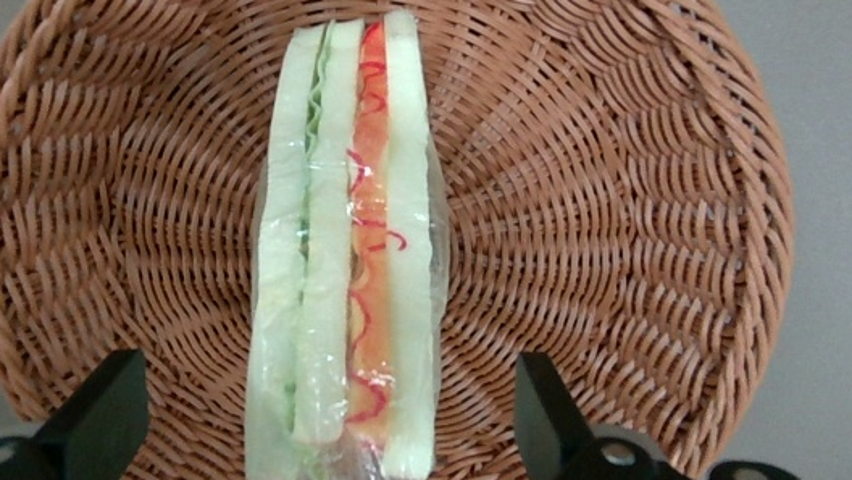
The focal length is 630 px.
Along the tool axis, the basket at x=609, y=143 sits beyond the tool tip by 9.4 cm.
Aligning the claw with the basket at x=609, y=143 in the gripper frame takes 10.3 cm to the right and 4.4 cm up.
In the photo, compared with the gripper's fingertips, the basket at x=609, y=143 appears higher.
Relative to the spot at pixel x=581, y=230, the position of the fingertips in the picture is lower.
